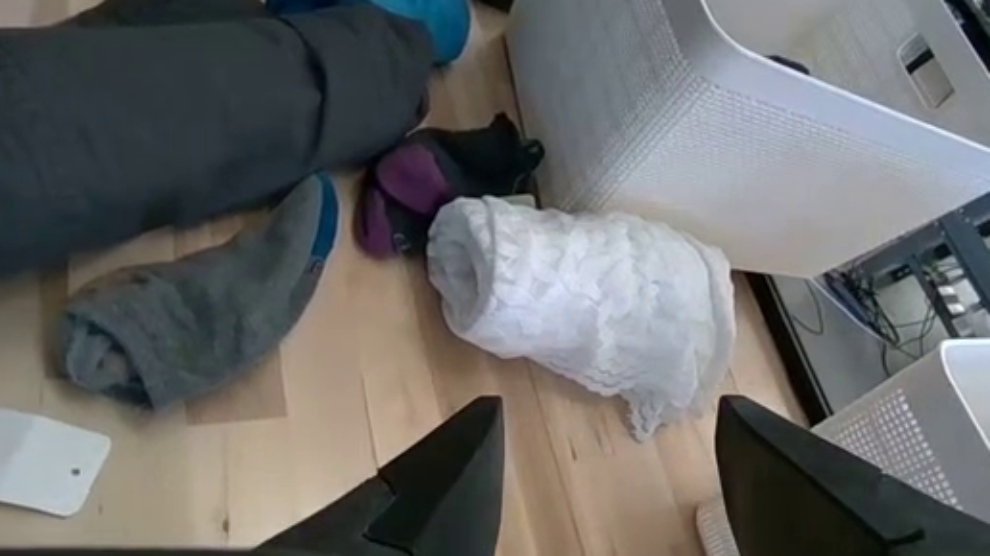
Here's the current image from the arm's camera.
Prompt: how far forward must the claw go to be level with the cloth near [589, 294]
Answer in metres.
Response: 0.269

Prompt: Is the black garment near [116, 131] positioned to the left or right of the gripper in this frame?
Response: left

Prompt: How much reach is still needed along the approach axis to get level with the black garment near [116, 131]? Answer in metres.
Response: 0.175

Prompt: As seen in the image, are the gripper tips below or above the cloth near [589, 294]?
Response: below

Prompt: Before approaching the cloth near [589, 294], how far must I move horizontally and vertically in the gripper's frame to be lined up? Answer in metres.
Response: 0.013 to the right, 0.065 down

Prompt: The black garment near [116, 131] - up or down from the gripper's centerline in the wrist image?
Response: up

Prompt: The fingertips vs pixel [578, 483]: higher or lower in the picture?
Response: higher

